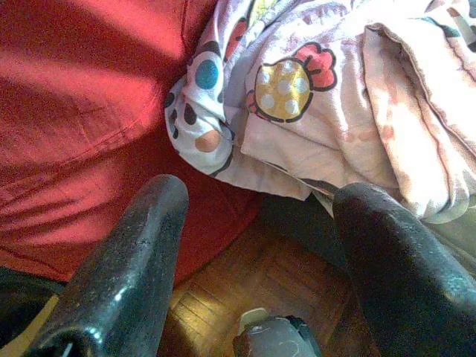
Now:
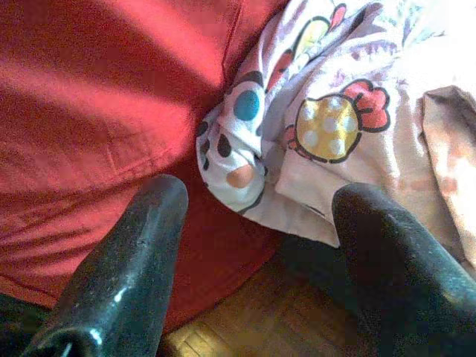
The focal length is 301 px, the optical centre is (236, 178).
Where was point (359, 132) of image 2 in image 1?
[311, 92]
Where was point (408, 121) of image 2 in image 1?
[353, 79]
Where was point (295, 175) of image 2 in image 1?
[257, 136]
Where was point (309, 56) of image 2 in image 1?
[265, 23]
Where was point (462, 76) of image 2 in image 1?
[399, 33]
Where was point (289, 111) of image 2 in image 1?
[249, 77]
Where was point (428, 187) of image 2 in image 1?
[372, 137]
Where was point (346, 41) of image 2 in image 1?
[299, 5]
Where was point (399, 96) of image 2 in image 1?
[344, 55]
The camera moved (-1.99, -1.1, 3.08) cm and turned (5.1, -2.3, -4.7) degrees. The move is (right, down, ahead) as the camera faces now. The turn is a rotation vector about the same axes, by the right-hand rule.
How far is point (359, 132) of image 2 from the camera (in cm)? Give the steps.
Same point in image 1: (311, 92)
Lens distortion: small
Corrected for the turn = (311, 92) rotated by (-5.1, 2.3, 4.7) degrees = (328, 126)
Shift in x = 328 - 359 = -31 px
Pixels from centre = 328 - 236 = 92 px
Depth = (focal length * move right - pixels from centre * move ahead) / shift = (301 * (-1.99) - 92 * 3.08) / (-31) = (-598.99 - 283.36) / (-31) = -882.35 / (-31) = 28.5 cm
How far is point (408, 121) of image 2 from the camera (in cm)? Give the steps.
Same point in image 1: (353, 79)
Lens distortion: small
Corrected for the turn = (353, 79) rotated by (-5.1, 2.3, 4.7) degrees = (371, 117)
Shift in x = 371 - 408 = -37 px
Pixels from centre = 371 - 236 = 135 px
Depth = (focal length * move right - pixels from centre * move ahead) / shift = (301 * (-1.99) - 135 * 3.08) / (-37) = (-598.99 - 415.8) / (-37) = -1014.79 / (-37) = 27.4 cm
